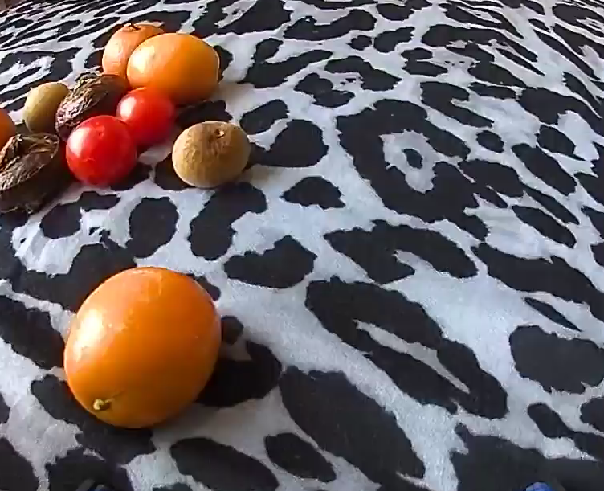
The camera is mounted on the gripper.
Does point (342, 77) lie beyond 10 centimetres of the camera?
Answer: Yep
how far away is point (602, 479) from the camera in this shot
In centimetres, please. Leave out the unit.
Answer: 9.5
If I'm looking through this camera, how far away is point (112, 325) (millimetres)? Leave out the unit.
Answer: 106
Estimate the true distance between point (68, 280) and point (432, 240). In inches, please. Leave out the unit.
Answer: 4.8
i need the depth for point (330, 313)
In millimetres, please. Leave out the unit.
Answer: 138
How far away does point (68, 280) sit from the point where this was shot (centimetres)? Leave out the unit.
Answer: 15.8
